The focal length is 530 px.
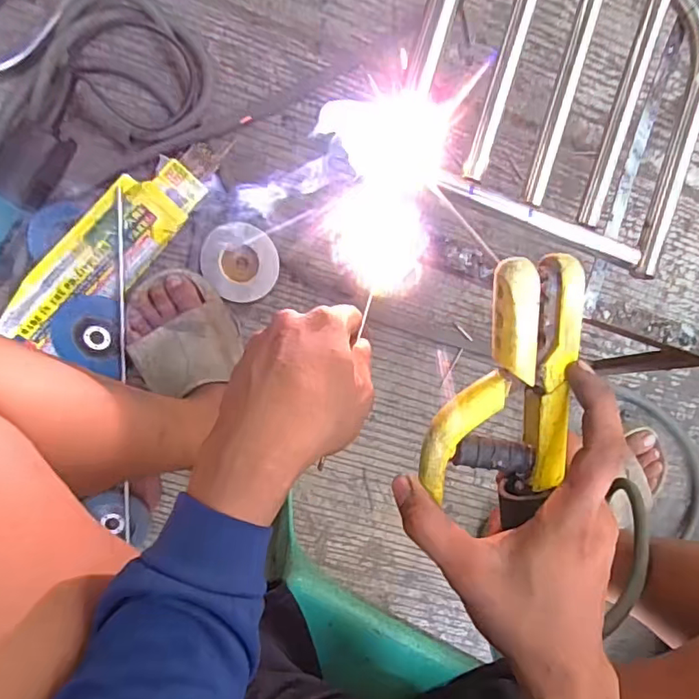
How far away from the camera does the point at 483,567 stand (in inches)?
10.20

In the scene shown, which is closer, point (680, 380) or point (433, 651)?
point (433, 651)

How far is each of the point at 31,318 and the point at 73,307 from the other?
50 millimetres

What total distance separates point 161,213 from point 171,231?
0.073 ft

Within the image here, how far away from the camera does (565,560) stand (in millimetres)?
249

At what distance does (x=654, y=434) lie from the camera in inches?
27.64

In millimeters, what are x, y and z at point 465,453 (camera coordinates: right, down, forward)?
(64, 57, 277)

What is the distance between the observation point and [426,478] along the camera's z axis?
0.28 m

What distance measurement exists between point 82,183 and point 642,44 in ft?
2.10

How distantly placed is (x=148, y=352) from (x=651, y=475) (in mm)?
688

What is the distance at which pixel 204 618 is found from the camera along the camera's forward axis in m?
0.25

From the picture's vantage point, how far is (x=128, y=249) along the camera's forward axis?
71.6cm

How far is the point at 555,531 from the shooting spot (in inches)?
9.85

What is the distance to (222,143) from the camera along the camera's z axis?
740 millimetres

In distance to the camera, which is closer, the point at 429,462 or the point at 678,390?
the point at 429,462

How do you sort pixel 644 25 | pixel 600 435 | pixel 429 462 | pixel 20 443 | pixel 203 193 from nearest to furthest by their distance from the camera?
pixel 600 435
pixel 429 462
pixel 20 443
pixel 644 25
pixel 203 193

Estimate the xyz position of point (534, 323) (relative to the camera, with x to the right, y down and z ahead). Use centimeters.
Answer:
(9.0, -1.1, 25.1)

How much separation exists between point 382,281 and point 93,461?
459 mm

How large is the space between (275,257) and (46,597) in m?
0.52

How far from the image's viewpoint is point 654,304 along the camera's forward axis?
2.458 feet

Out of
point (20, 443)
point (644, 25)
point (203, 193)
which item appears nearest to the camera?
point (20, 443)

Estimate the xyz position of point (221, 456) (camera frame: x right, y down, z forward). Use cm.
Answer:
(-6.1, 5.4, 26.7)

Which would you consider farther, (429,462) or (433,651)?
(433,651)
